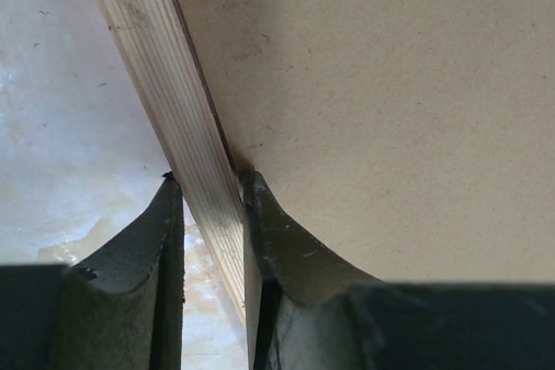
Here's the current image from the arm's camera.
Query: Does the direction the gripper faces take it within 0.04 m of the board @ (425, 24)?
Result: No
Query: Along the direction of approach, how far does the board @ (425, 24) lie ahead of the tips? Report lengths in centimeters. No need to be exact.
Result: 3 cm
